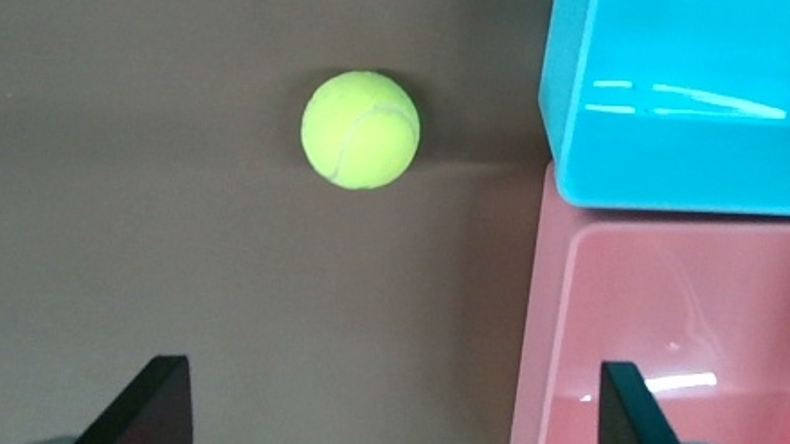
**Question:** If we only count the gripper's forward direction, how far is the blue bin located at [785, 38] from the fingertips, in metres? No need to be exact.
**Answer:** 0.27 metres

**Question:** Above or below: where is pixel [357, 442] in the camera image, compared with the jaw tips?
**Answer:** Below

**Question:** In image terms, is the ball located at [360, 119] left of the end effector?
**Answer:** Yes

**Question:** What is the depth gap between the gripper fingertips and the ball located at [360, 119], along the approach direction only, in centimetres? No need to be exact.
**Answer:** 21 centimetres

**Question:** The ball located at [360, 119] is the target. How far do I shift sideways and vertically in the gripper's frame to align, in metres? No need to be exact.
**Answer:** 0.03 metres to the left, 0.04 metres up

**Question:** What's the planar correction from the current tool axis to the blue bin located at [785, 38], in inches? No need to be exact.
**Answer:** 9 inches to the right, 3 inches up

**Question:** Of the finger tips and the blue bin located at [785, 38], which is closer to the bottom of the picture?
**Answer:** The finger tips

